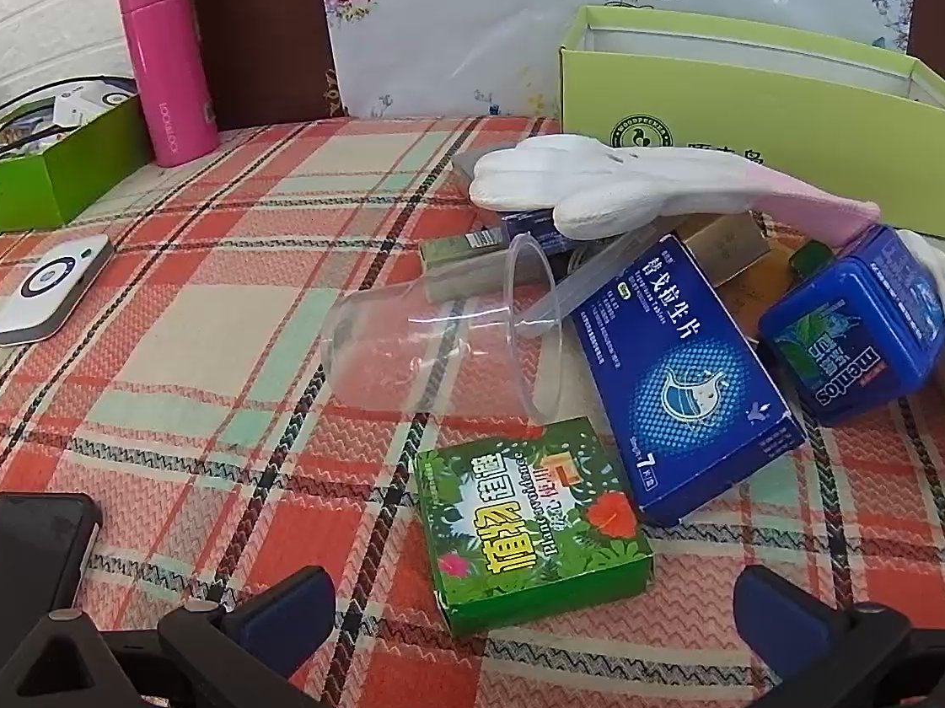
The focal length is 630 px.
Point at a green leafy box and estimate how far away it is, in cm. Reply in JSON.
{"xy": [534, 522], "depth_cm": 18.5}
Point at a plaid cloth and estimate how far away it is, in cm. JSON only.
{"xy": [163, 371], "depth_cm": 26.2}
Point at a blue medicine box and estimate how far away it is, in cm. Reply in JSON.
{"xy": [689, 388], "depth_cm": 20.7}
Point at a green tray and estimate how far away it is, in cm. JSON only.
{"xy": [28, 177], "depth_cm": 35.6}
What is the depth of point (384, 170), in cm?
39.3
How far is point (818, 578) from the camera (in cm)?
18.7
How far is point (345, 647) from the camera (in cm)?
17.3
